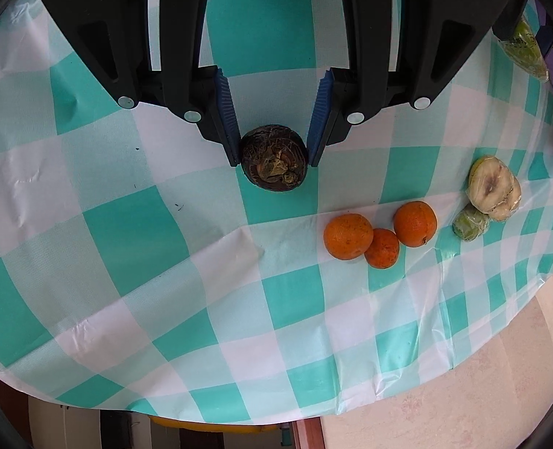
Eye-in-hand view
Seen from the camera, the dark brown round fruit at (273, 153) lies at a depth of 0.106 m.
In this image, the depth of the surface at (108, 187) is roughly 0.105 m.
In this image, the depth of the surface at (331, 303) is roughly 0.222 m.
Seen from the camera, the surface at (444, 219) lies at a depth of 0.217 m.
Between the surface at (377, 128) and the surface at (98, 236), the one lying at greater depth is the surface at (377, 128).
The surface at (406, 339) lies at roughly 0.220 m from the camera.
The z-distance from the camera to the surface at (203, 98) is 0.068 m.
